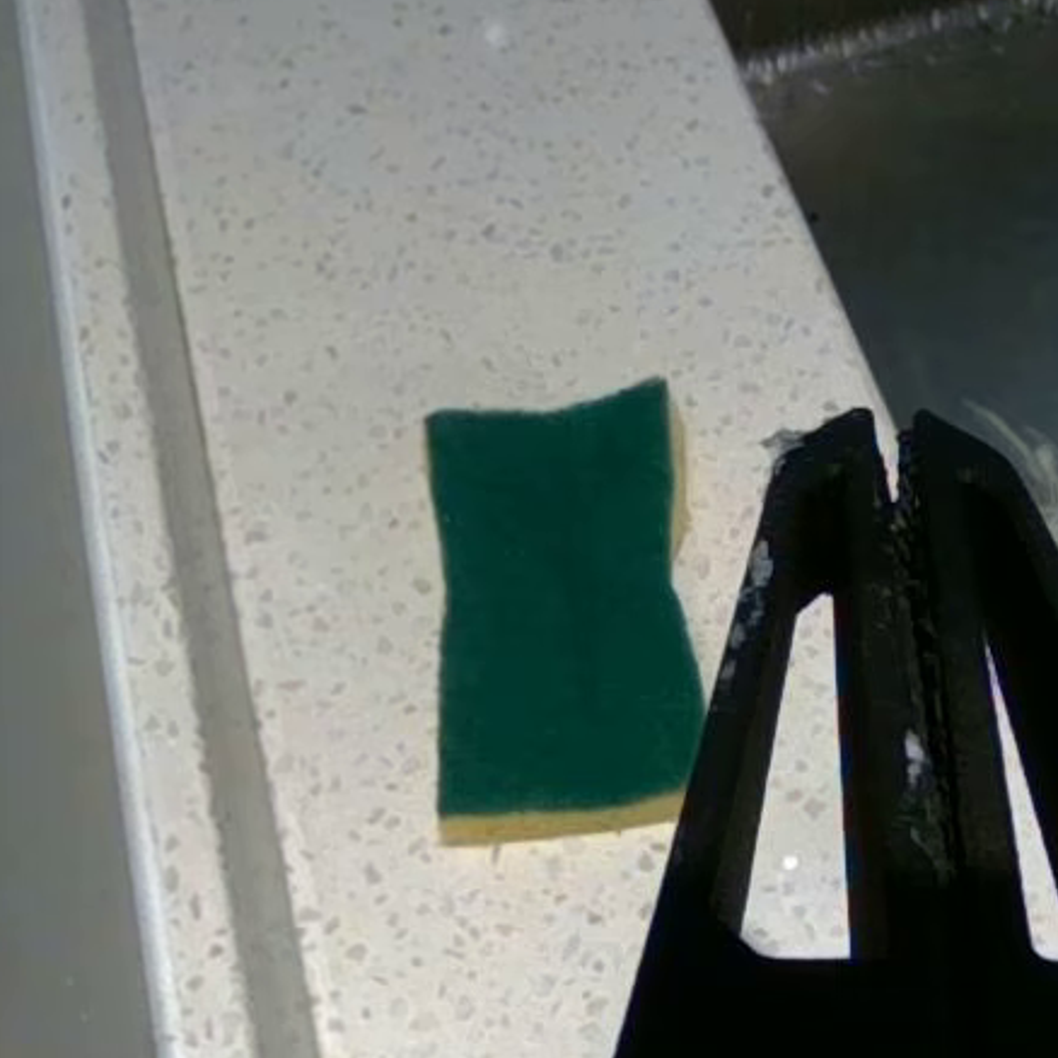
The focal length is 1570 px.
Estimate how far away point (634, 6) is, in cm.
42.8
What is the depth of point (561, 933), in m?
0.31
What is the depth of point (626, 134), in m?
0.41
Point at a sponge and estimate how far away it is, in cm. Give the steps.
Location: (556, 609)
Edges: (441, 624), (679, 603)
Size in pixels = sqrt((679 - 441)^2 + (624 - 603)^2) = 239 px
Physical size ≈ 5.3 cm
Distance = focal length * physical size / size in pixels = 1570 * 5.3 / 239 = 34.8 cm
